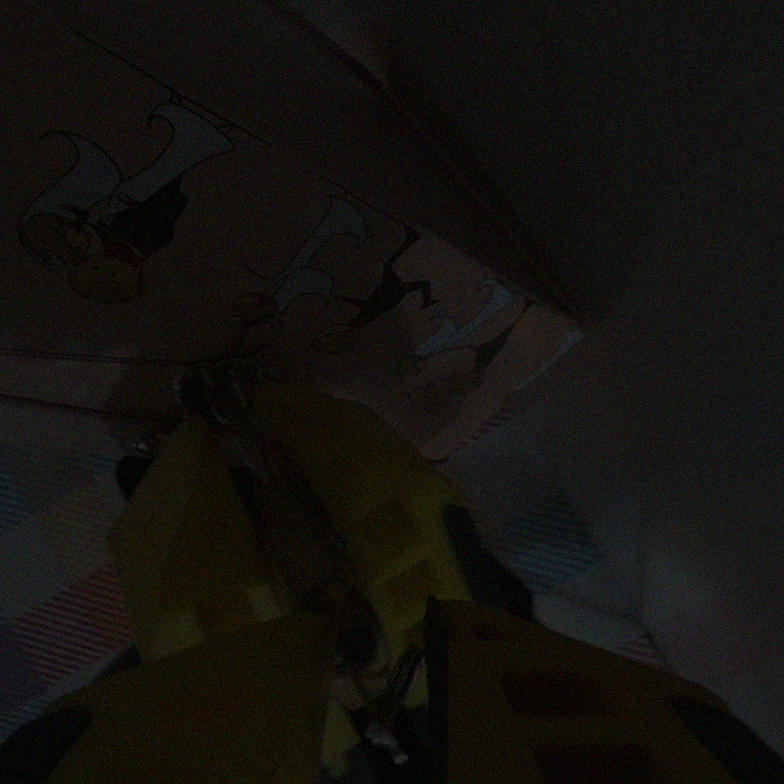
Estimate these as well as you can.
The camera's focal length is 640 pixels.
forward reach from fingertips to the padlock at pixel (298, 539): 1.1 cm
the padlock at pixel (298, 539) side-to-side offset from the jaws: left: 1.2 cm
